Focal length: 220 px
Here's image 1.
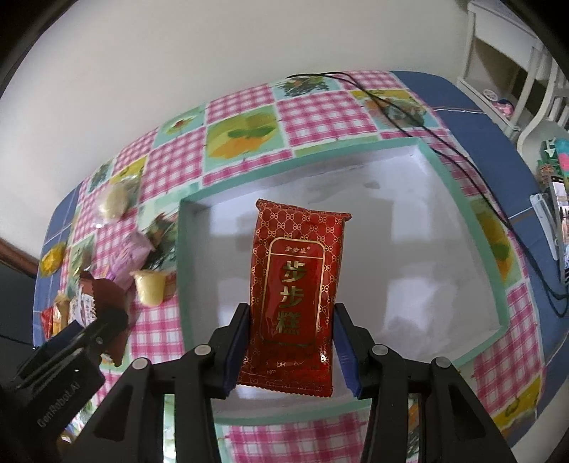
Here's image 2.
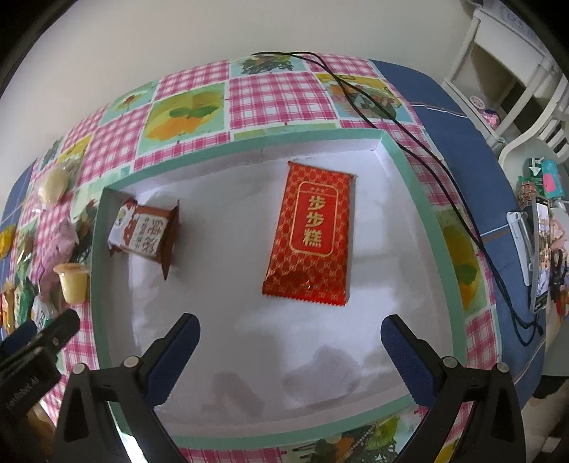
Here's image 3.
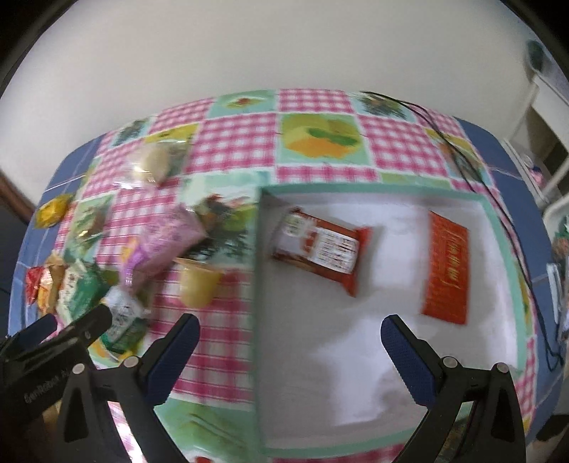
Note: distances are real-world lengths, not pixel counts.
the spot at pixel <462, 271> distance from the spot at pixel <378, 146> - 19.4 cm.
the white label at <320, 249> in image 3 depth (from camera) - 17.6 cm.
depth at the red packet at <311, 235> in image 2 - 16.2 cm.
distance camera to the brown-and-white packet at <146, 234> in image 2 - 14.6 cm.
